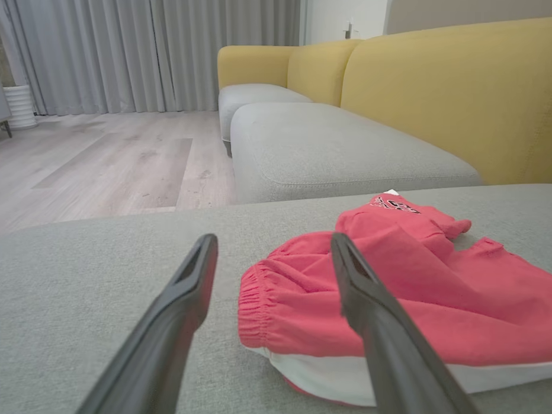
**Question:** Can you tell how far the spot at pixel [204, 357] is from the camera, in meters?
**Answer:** around 0.189 meters

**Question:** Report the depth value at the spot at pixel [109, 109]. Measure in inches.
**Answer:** around 125.6 inches

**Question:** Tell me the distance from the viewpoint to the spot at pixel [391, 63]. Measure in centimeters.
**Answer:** around 113.3 centimeters

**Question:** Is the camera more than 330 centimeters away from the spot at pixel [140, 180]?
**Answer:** no

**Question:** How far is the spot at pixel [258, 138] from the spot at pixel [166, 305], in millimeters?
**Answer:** around 831 millimeters

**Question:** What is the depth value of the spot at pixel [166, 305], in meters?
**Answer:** around 0.072 meters

